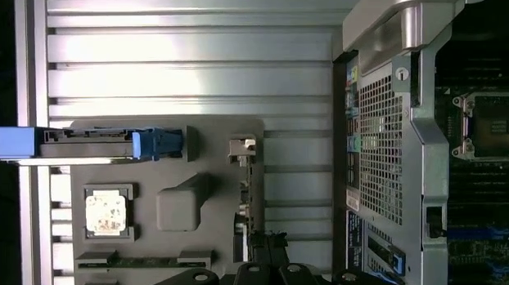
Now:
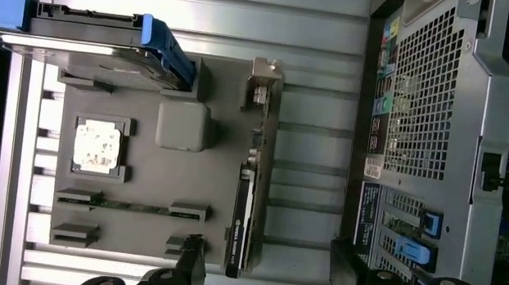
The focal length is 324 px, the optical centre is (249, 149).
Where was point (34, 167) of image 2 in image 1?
[52, 237]
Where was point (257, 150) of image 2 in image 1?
[246, 206]
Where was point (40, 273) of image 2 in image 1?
out of view
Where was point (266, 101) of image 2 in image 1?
[247, 164]
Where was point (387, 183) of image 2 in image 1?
[364, 217]
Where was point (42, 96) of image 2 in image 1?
[51, 172]
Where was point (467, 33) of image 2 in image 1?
[404, 101]
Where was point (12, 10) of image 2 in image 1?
[23, 142]
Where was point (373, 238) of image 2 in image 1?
[363, 260]
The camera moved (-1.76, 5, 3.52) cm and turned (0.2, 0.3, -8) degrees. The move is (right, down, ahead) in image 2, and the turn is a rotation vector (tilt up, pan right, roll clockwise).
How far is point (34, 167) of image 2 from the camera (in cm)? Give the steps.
Same point in image 1: (52, 237)
Lens distortion: small
With the camera's turn undone = (52, 237) rotated by (-0.2, -0.3, 8) degrees = (39, 210)
Shift in y = 210 - 167 = 43 px
Pixels from centre = 210 - 149 = 61 px
Depth = (focal length * move down - pixels from centre * move ahead) / shift = (324 * 5 - 61 * 3.52) / 43 = (1620 - 214.72) / 43 = 1405.28 / 43 = 32.7 cm
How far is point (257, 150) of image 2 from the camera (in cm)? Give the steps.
Same point in image 1: (246, 206)
Lens distortion: small
With the camera's turn undone = (246, 206) rotated by (-0.2, -0.3, 8) degrees = (236, 206)
Shift in y = 206 - 150 = 56 px
Pixels from centre = 206 - 149 = 57 px
Depth = (focal length * move down - pixels from centre * move ahead) / shift = (324 * 5 - 57 * 3.52) / 56 = (1620 - 200.64) / 56 = 1419.36 / 56 = 25.3 cm
